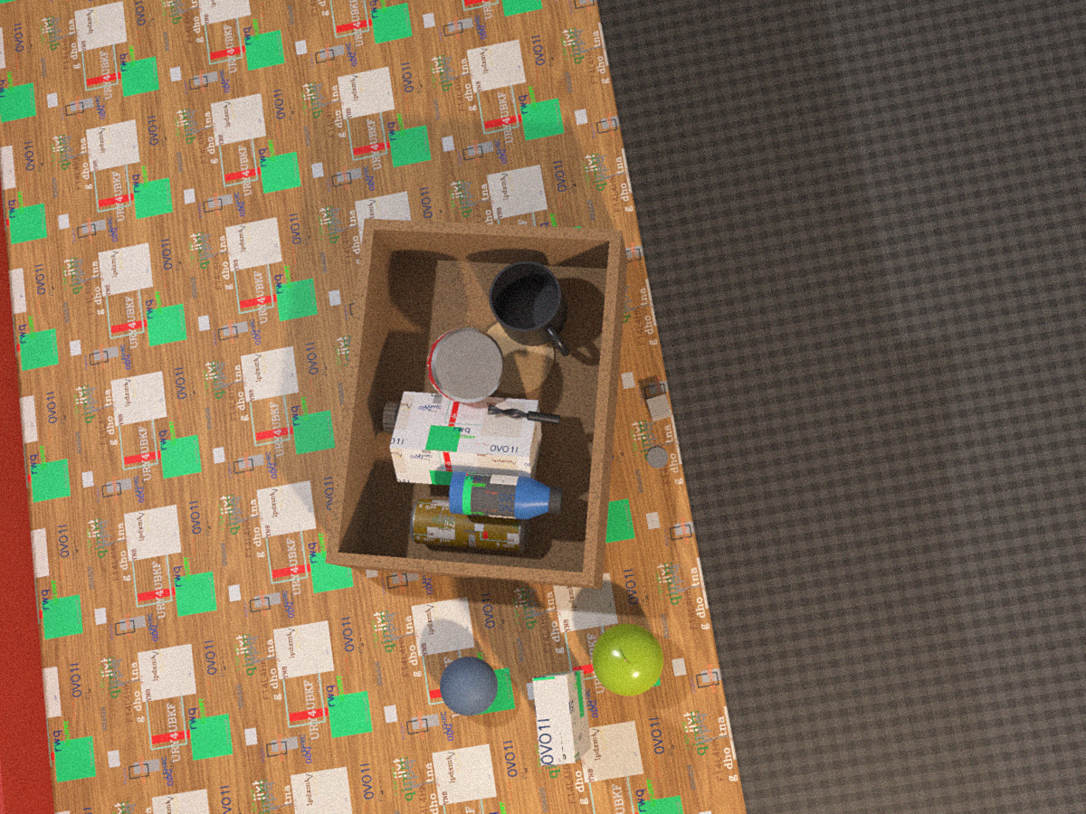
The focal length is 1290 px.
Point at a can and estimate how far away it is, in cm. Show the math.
Pixel: (465, 364)
Opposite edges: (427, 370), (503, 360)
Size in pixels = sqrt((503 - 427)^2 + (370 - 360)^2) = 77 px
Physical size ≈ 8.7 cm
Depth = focal length * physical size / size in pixels = 1290 * 8.7 / 77 = 145.8 cm
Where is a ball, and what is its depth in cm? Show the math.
Pixel: (468, 686)
Opposite edges: (440, 686), (497, 686)
Size in pixels = 497 - 440 = 57 px
Physical size ≈ 6.4 cm
Depth = focal length * physical size / size in pixels = 1290 * 6.4 / 57 = 144.8 cm
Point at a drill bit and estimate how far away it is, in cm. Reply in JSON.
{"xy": [528, 415], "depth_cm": 145.9}
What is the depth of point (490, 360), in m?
1.462
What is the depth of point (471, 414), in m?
1.476
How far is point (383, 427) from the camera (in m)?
1.545
